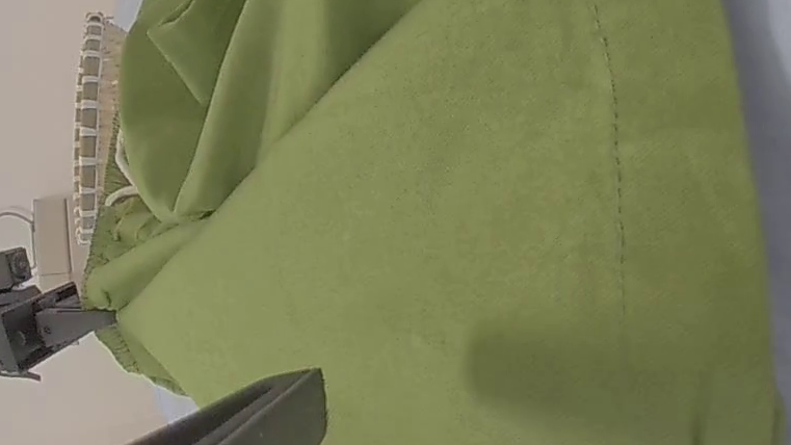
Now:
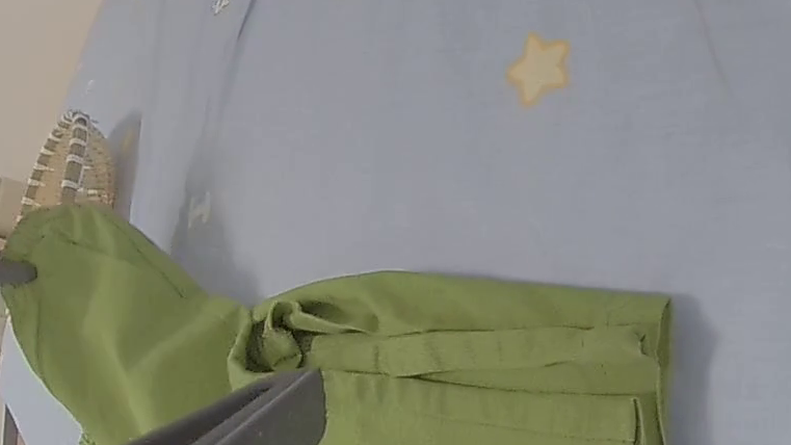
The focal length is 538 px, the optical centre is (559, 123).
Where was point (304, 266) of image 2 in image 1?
hidden
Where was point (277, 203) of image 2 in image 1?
out of view
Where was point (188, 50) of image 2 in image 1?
out of view
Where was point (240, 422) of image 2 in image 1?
on the gripper
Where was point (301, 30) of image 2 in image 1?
out of view
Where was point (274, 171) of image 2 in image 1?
out of view
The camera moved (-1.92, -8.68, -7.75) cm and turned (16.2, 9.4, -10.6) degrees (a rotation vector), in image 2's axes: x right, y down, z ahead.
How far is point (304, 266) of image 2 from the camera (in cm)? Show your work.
Match in image 1: hidden, so can't triangulate
Depth by eye: about 28.8 cm
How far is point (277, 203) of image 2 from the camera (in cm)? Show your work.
Match in image 1: out of view, so can't triangulate
Depth by eye: about 32.4 cm
